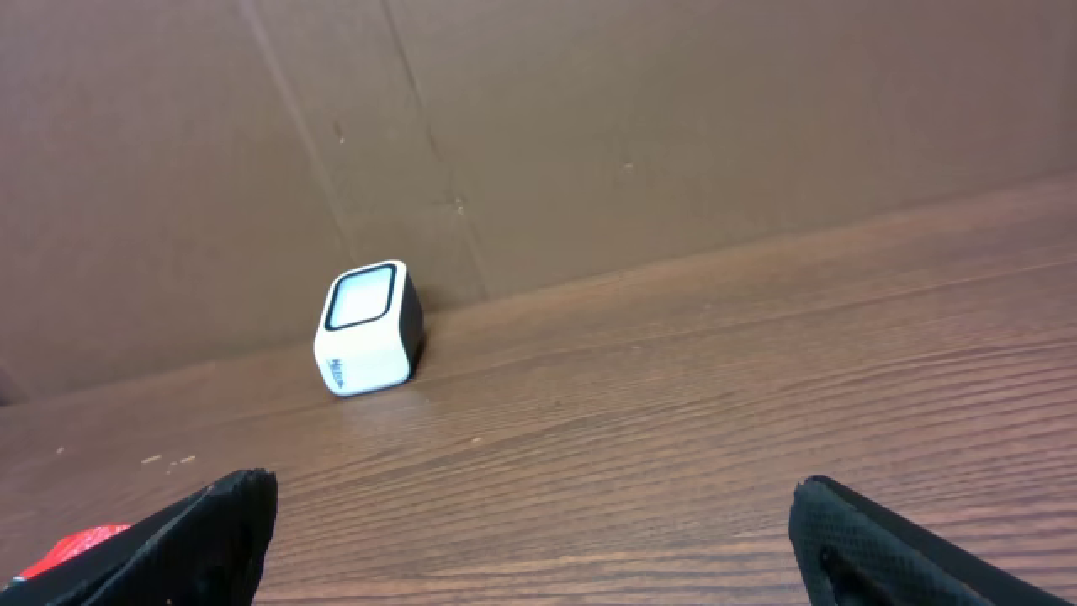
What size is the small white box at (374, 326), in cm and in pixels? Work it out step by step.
Actual size ≈ 11.1 cm
Edge pixels: (315, 340), (421, 316)
Size in the image = √((421 - 315)² + (340 - 316)²) = 109 px
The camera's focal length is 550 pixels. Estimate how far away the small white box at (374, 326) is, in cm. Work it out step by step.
Distance from the camera = focal length × actual size / size in the image = 550 × 11.1 / 109 = 56.0 cm
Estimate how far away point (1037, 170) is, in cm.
54.5
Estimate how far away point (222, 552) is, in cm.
8.1
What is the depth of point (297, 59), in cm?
57.2
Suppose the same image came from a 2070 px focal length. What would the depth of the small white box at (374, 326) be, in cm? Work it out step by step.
Distance from the camera = focal length × actual size / size in the image = 2070 × 11.1 / 109 = 210.8 cm
